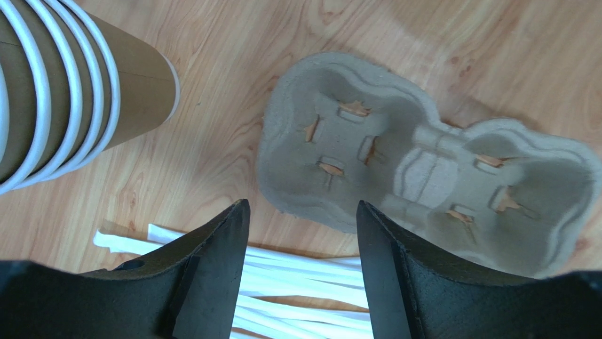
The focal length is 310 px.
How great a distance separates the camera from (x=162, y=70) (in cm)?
19.8

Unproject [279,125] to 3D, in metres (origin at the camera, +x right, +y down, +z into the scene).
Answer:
(-0.016, -0.029, 0.187)

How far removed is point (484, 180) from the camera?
0.756 feet

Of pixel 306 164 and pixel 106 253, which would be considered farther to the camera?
pixel 106 253

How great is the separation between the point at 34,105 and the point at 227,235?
79 millimetres

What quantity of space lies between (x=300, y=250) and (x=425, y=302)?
0.632 ft

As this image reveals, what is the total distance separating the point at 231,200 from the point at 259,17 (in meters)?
0.138

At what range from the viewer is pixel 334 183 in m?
0.224

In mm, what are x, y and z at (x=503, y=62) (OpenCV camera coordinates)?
(138, -76, 210)

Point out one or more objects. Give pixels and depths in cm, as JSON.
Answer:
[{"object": "wrapped straws", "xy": [297, 275], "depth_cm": 24.8}, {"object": "pulp cup carrier", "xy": [424, 162], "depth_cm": 18.5}]

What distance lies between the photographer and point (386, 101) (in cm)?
19.0

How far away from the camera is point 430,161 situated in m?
0.185

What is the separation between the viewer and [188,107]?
0.758ft

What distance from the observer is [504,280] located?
0.197 feet

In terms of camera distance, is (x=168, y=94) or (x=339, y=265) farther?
(x=339, y=265)

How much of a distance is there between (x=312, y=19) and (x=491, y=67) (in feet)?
0.426

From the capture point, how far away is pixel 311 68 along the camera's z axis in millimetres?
179

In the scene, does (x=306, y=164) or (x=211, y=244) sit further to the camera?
(x=306, y=164)
